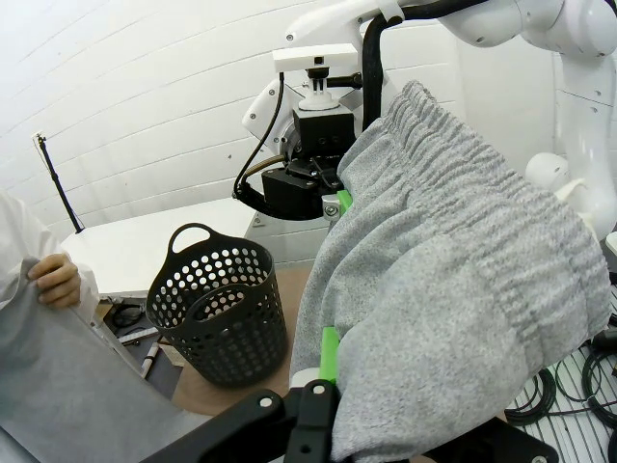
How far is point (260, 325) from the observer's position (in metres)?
0.569

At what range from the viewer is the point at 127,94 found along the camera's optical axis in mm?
1570

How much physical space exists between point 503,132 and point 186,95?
1.618m

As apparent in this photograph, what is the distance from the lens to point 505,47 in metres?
1.315

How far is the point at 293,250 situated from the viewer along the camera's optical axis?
2146mm

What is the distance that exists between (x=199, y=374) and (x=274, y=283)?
0.844 ft

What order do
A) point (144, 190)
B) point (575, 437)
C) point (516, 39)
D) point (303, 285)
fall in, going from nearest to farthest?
point (575, 437)
point (303, 285)
point (516, 39)
point (144, 190)

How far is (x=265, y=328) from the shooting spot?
581 millimetres

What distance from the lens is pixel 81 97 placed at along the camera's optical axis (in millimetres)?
1573

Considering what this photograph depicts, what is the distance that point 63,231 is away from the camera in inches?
79.30

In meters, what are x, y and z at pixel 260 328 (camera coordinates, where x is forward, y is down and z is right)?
(0.568, 0.155, -0.077)

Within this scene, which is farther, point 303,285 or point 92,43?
point 92,43

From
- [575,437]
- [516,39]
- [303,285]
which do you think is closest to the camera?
[575,437]

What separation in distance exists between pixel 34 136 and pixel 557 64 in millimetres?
2707

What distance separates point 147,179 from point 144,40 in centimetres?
76.8

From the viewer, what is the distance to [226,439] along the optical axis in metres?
0.085

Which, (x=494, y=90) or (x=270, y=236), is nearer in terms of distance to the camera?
(x=494, y=90)

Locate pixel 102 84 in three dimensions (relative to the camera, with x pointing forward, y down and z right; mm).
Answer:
(1541, -822, -1109)

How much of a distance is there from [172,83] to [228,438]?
1.800 meters

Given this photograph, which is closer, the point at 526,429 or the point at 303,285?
the point at 526,429

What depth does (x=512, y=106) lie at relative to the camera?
1.462 metres

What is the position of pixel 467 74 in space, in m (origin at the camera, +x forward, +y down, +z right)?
(1.423, -0.770, 0.766)

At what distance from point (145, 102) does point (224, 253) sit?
1333mm
